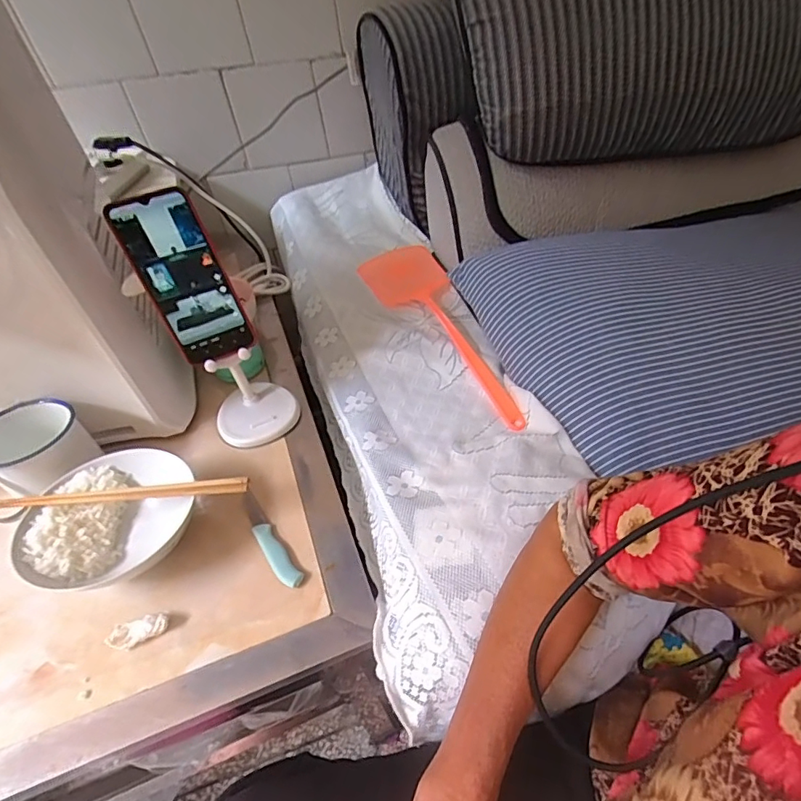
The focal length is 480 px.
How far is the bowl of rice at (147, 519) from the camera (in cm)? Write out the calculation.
Opposite edges: (14, 570), (194, 478)
Actual span across the line of sight ≈ 20.0 cm
Span in the image = √((194 − 14)² + (570 − 478)²) = 202 px
Depth = focal length × actual span / span in the image = 480 × 20.0 / 202 = 47.5 cm
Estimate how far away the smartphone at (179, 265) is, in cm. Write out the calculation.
Opposite edges: (140, 194), (222, 359)
Actual span across the line of sight ≈ 18.6 cm
Span in the image = √((222 − 140)² + (359 − 194)²) = 184 px
Depth = focal length × actual span / span in the image = 480 × 18.6 / 184 = 48.5 cm
